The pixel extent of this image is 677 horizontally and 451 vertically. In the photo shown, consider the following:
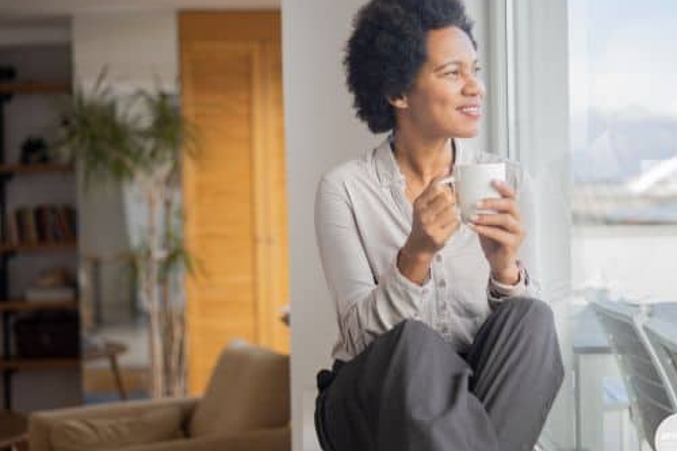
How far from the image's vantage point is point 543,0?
6.84ft

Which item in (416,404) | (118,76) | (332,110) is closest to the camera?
(416,404)

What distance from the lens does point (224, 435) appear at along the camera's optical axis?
333cm

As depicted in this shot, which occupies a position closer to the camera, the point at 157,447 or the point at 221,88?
the point at 157,447

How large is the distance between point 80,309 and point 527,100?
14.8 feet

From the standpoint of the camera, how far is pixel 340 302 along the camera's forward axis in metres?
1.77

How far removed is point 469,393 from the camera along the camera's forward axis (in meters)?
1.50

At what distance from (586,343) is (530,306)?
0.90 feet

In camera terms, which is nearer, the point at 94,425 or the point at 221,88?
the point at 94,425

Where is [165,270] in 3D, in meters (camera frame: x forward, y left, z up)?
(6.09, 1.02, -0.26)

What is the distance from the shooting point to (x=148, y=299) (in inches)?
240

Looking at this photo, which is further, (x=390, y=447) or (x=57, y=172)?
(x=57, y=172)

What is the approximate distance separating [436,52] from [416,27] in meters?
0.05

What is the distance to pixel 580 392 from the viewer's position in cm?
191

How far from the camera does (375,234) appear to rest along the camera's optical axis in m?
1.82

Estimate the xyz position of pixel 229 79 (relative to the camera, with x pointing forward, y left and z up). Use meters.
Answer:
(6.35, 0.67, 0.90)

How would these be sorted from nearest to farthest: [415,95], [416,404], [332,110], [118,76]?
[416,404], [415,95], [332,110], [118,76]

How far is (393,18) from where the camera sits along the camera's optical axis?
5.67 feet

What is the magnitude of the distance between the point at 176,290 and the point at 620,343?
477 cm

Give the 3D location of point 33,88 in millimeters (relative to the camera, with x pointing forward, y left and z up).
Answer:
(6600, 1957, 876)

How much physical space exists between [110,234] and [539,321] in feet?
16.1

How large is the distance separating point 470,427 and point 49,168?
548 cm

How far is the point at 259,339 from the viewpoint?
6.41 m
